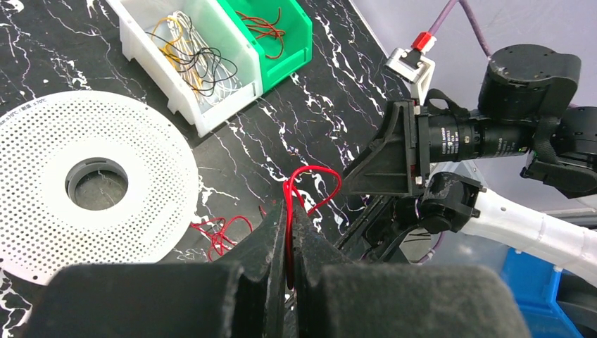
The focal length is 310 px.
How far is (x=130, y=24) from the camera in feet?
1.113

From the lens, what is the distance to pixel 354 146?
56.2 cm

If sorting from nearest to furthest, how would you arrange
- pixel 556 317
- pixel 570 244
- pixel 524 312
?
pixel 570 244 → pixel 556 317 → pixel 524 312

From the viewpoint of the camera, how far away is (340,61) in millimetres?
592

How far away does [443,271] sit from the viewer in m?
0.033

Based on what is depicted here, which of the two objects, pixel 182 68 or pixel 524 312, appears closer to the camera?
pixel 182 68

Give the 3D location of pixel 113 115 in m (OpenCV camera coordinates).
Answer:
(-0.191, -0.060, 0.322)

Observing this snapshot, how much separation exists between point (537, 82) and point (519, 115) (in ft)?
0.139

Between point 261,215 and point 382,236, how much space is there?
0.228m

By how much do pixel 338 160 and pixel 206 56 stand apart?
271mm

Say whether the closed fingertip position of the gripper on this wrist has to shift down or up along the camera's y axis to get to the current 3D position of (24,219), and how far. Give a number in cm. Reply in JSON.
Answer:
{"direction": "down", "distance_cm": 2.5}

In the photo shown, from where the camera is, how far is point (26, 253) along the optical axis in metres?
0.265

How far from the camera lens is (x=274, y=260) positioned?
0.265 ft

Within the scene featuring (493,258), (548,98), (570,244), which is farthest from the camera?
(493,258)

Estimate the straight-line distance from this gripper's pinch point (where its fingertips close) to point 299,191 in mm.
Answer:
338

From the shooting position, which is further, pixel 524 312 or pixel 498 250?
pixel 498 250

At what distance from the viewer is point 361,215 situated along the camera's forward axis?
534 mm

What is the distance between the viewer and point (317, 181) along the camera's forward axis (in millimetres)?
506

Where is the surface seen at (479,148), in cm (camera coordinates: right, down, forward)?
(20.5, -2.6, 33.2)

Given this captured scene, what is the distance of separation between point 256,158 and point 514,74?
12.84 inches

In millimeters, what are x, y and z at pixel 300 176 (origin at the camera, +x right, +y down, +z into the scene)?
(13, 7, 495)

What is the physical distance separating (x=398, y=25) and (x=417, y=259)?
0.487m

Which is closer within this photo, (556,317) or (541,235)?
(541,235)

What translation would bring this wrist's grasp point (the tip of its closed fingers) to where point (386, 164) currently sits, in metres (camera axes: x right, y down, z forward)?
(0.105, -0.026, 0.187)

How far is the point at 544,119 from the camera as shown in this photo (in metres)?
0.297

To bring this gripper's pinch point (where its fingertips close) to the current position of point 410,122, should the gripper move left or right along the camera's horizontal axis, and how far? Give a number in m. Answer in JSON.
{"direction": "right", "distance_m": 0.123}

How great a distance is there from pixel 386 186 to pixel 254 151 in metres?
0.210
